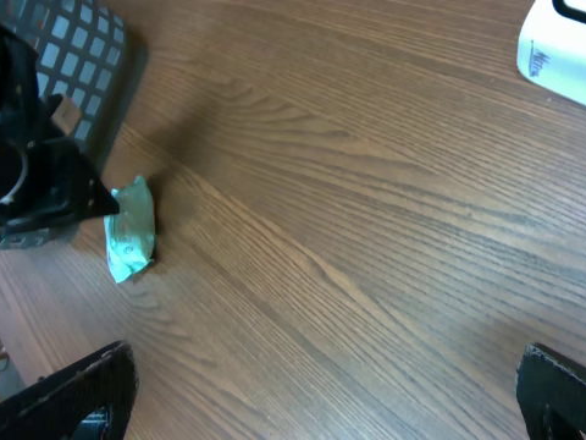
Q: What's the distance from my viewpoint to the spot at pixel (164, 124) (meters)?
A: 0.545 meters
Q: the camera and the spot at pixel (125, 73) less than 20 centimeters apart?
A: No
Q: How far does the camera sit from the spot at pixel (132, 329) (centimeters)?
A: 52.1 centimeters
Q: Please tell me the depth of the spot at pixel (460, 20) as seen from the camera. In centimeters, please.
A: 34.1 centimeters
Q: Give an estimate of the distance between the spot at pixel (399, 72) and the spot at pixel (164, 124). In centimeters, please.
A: 32.6 centimeters
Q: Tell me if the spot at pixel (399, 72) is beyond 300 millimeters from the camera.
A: Yes
